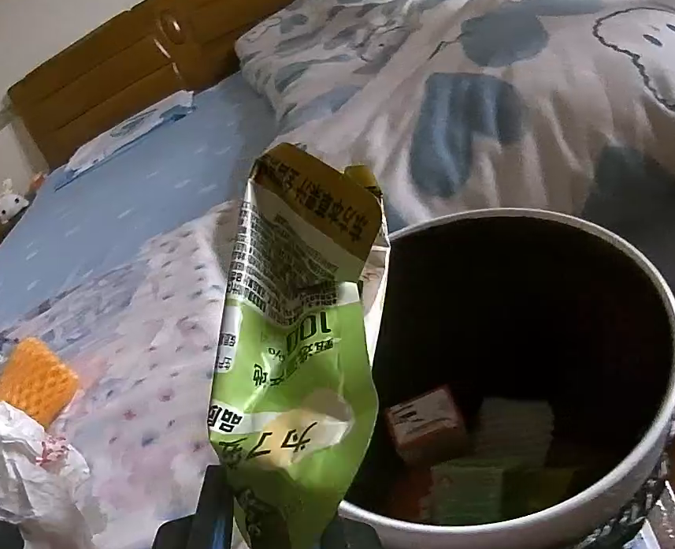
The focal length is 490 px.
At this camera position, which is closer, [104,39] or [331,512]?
[331,512]

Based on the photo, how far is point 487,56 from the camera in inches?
17.26

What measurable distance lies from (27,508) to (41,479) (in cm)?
1.3

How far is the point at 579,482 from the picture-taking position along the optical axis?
0.240 m

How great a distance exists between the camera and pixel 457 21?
25.42 inches

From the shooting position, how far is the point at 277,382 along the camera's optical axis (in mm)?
95

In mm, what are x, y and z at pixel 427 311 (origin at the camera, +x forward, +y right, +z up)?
(310, 58, -23)

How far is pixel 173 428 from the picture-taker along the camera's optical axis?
0.825 feet

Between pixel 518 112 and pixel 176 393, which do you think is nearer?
pixel 176 393

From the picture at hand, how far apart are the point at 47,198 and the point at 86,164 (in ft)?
0.709

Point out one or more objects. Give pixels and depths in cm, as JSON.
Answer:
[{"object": "pouch", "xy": [291, 367], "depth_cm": 9.6}, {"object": "bed", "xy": [125, 288], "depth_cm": 44.4}, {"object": "bin", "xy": [527, 382], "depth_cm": 31.4}]

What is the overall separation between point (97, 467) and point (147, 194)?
91.7cm

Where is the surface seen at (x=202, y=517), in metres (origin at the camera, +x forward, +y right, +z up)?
(0.085, -0.026, -0.048)

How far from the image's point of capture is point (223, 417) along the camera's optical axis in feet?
0.296

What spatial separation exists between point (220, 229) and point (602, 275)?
0.374m

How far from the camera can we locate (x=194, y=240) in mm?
464

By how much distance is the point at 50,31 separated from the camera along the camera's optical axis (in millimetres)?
1917

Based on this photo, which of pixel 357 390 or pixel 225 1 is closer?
pixel 357 390
